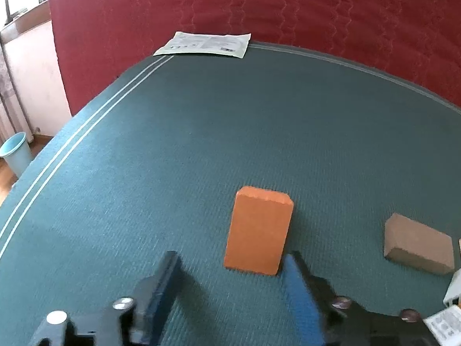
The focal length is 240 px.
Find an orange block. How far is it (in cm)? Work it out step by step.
Location: (262, 214)
Edges: (230, 225), (285, 236)
Span in the image = √((285 − 230)² + (236 − 225)²) = 56 px
Real span ≈ 2.8 cm
Distance from the camera = focal length × real span ÷ span in the image = 240 × 2.8 ÷ 56 = 12.0 cm
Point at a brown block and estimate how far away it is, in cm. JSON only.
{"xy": [412, 244], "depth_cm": 12.0}
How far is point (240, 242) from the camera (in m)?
0.122
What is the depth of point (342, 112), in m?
0.234
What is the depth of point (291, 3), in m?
0.331
